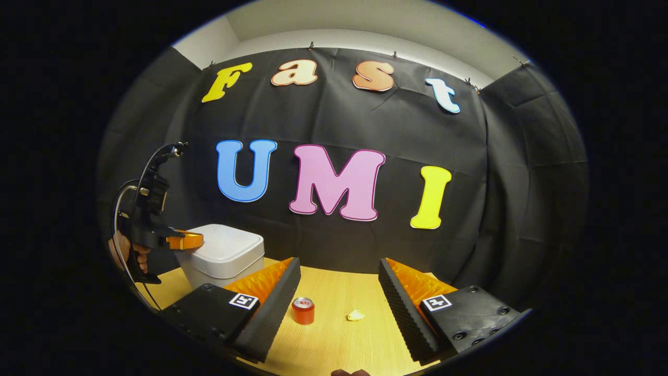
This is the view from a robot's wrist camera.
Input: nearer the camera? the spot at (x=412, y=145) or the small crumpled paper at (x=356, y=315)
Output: the small crumpled paper at (x=356, y=315)
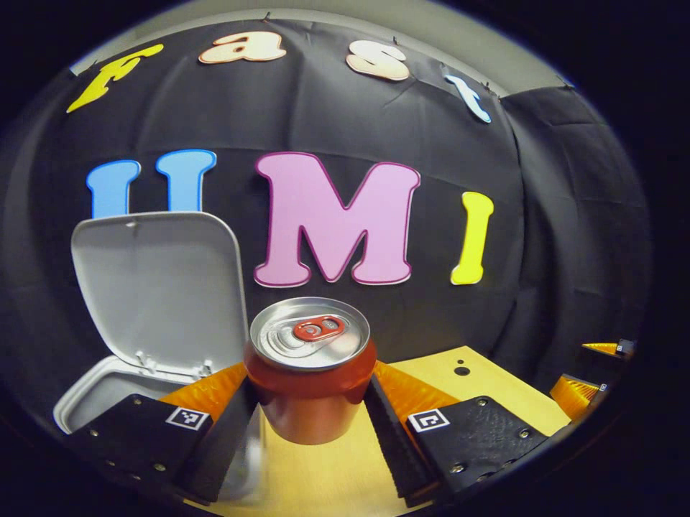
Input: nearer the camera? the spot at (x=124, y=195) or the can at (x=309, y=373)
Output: the can at (x=309, y=373)
